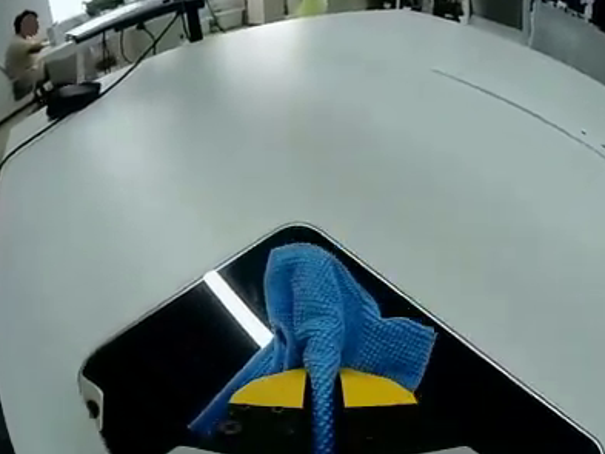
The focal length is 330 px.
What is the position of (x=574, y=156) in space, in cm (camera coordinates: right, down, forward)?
(29.6, -7.7, 25.4)

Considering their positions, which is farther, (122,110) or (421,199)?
(122,110)

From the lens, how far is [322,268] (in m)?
0.138

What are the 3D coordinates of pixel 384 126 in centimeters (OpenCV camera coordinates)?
(7.3, -9.0, 27.6)

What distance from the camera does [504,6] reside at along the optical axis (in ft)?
4.076

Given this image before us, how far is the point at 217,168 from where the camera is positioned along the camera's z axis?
9.35 inches

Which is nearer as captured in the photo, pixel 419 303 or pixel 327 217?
pixel 419 303

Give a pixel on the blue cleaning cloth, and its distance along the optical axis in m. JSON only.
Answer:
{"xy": [325, 322], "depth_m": 0.116}

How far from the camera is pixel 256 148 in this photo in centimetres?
25.5

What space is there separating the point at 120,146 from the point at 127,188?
0.257ft

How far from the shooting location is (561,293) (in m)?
0.146

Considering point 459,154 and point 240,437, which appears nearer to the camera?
point 240,437

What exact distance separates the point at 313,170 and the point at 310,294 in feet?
0.406

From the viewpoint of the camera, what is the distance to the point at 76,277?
0.553ft

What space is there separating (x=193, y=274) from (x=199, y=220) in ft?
0.139

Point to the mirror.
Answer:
[163, 368]

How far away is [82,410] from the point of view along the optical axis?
11.0 centimetres

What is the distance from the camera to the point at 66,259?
179mm

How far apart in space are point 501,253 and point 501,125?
19.3 centimetres
